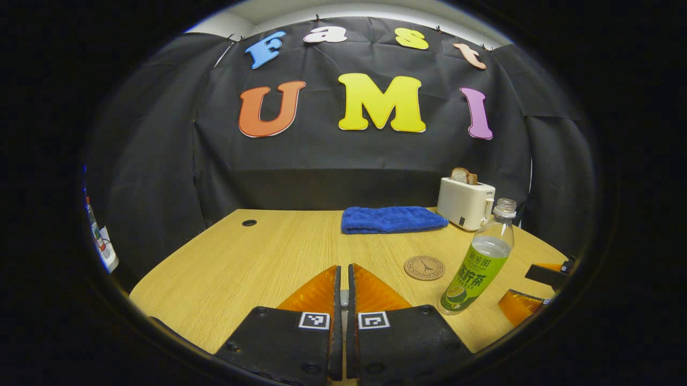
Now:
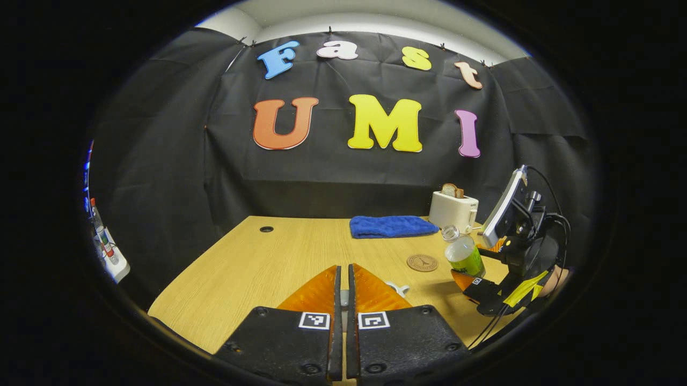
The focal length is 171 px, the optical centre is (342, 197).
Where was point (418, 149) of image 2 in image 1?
[421, 129]
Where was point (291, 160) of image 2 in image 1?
[278, 147]
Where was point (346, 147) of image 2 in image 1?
[338, 129]
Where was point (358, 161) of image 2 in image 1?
[352, 144]
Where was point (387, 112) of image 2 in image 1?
[382, 90]
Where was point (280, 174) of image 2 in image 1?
[266, 163]
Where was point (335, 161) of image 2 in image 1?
[326, 145]
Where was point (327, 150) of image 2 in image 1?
[316, 134]
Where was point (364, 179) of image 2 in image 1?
[359, 164]
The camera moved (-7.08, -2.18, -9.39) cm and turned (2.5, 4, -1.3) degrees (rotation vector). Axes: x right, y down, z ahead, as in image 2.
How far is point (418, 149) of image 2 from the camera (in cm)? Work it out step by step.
Match in image 1: (421, 129)
Lens distortion: too large to triangulate
Depth by eye ~ 69.3 cm
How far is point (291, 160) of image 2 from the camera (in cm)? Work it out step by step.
Match in image 1: (278, 147)
Lens distortion: too large to triangulate
Depth by eye ~ 68.9 cm
